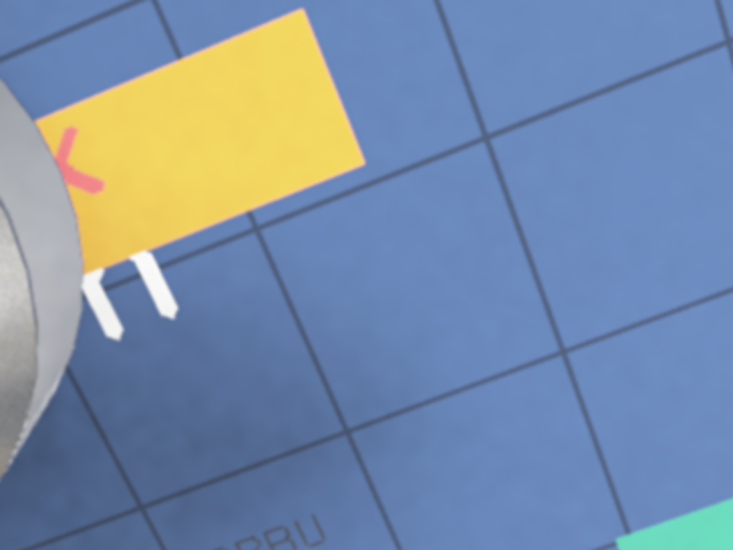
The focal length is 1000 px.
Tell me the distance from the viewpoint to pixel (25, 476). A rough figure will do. about 168 millimetres
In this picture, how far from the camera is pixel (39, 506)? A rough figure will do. about 170 millimetres
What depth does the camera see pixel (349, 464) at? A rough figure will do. about 170 millimetres
